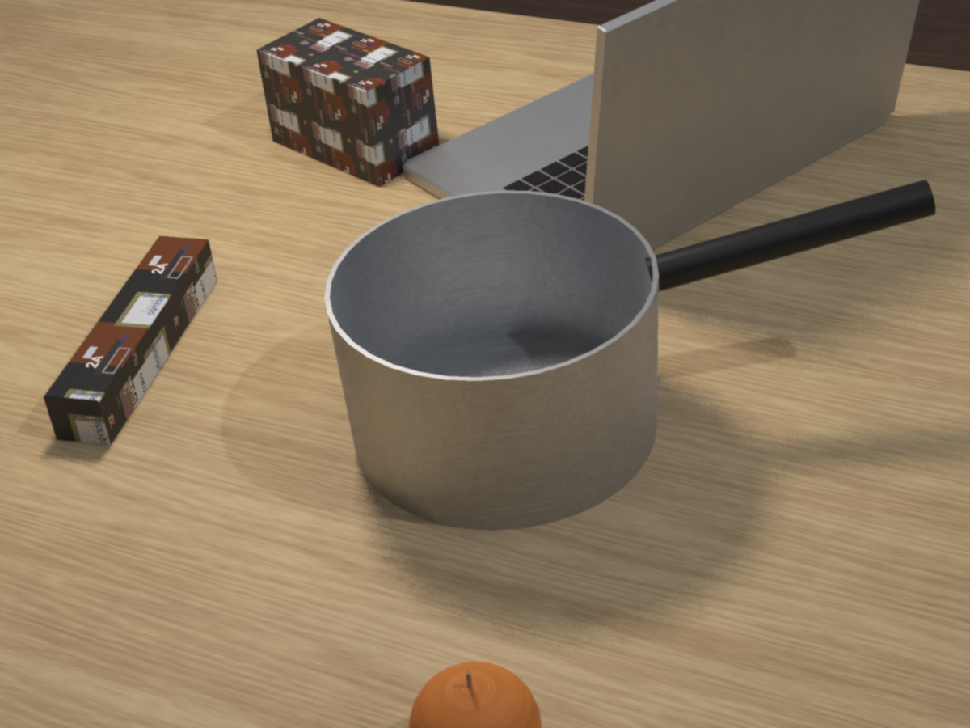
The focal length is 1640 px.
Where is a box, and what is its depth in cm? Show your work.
Location: (131, 341)
Edge pixels: (100, 318), (164, 361)
Apparent size = √((164 - 100)² + (361 - 318)²) = 77 px
True size ≈ 5.2 cm
Depth = focal length × true size / apparent size = 1640 × 5.2 / 77 = 110.8 cm
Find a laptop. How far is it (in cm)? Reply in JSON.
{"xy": [691, 109], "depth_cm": 113.1}
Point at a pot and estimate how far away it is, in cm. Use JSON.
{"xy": [522, 316], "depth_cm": 111.5}
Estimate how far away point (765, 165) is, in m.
1.235
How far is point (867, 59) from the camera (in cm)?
124.5
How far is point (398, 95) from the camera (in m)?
1.280
